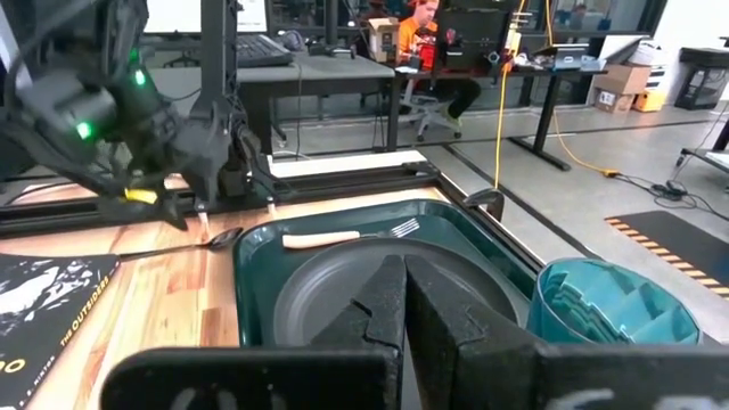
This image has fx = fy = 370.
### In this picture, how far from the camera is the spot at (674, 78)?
about 430.8 centimetres

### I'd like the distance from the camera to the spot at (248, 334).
about 38.5 centimetres

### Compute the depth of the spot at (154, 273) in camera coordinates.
about 46.7 centimetres

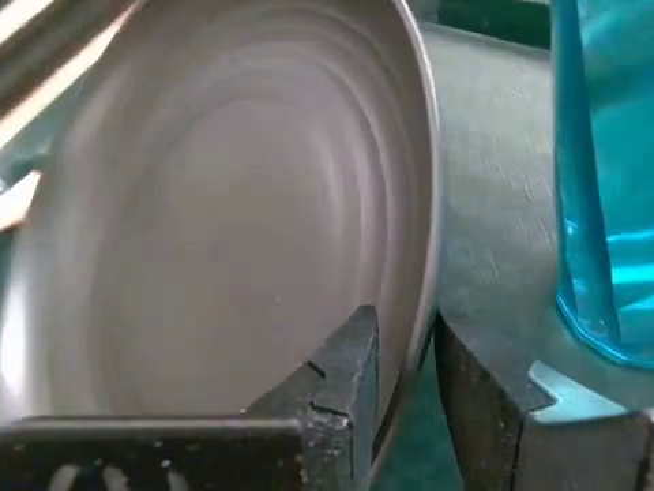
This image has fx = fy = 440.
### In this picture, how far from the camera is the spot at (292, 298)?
about 15.1 centimetres

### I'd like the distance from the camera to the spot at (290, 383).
about 6.6 centimetres

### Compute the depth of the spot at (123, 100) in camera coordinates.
about 21.0 centimetres

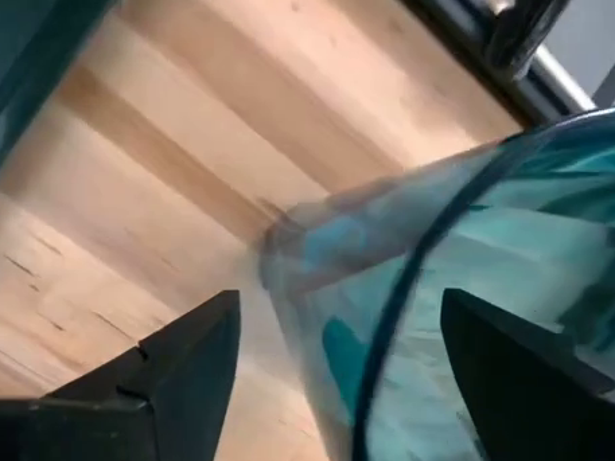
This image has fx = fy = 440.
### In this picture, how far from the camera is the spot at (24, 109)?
about 17.2 centimetres

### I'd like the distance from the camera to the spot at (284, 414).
about 21.6 centimetres

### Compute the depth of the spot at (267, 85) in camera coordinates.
about 19.9 centimetres

